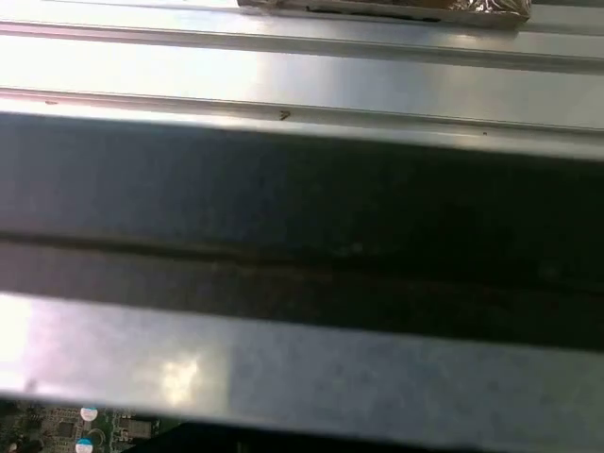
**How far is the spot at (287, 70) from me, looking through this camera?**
8.3 inches

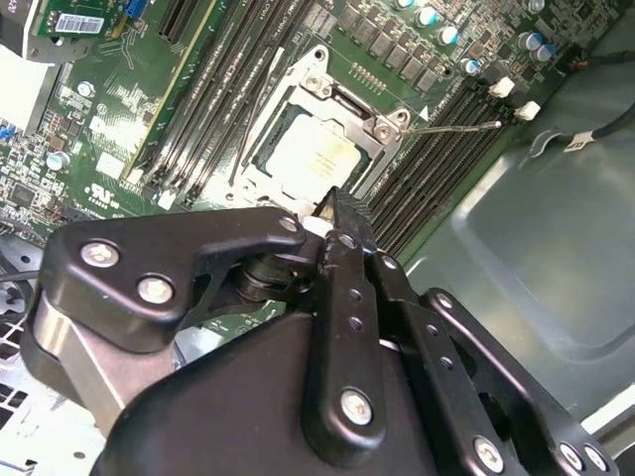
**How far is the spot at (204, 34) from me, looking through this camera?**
7.0 inches

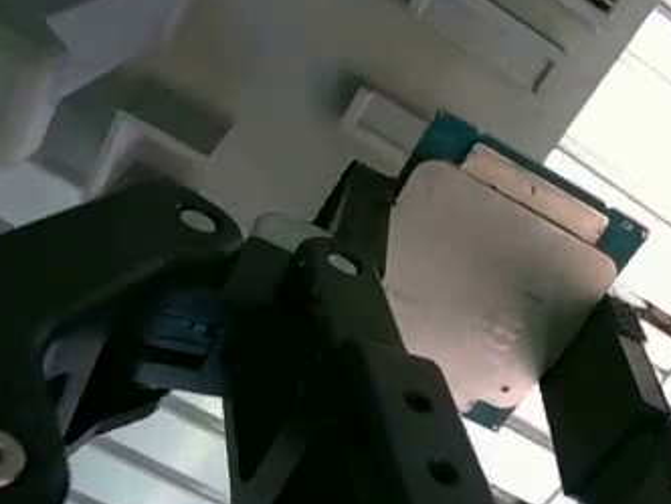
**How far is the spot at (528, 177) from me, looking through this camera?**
5.5 inches

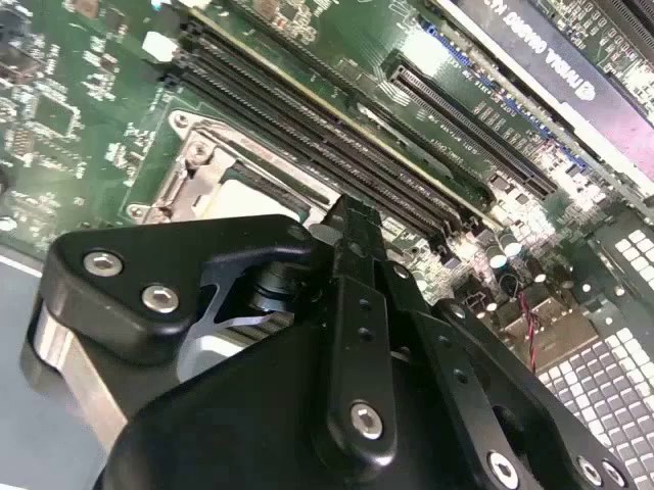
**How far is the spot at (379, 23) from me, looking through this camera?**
6.4 inches

